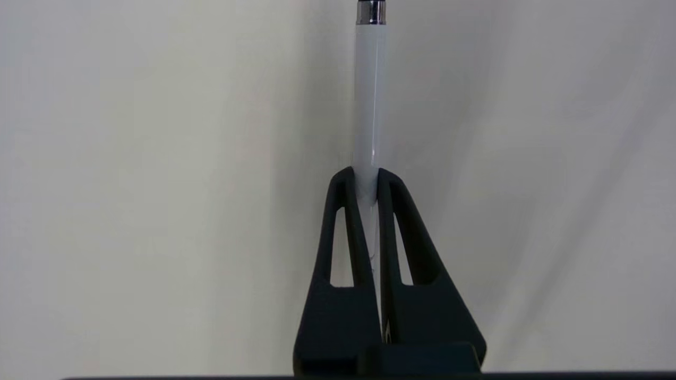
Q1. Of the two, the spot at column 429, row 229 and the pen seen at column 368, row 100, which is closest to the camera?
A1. the pen seen at column 368, row 100

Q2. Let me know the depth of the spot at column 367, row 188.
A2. 5 inches

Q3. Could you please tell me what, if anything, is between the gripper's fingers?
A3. A slim white pen-like object with a shiny metallic band is between the fingers.

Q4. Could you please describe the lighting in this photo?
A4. The lighting is soft and somewhat dim, with faint shadows on the pale background.

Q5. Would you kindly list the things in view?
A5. Black gripper fingers, white pen-like object, pale surface

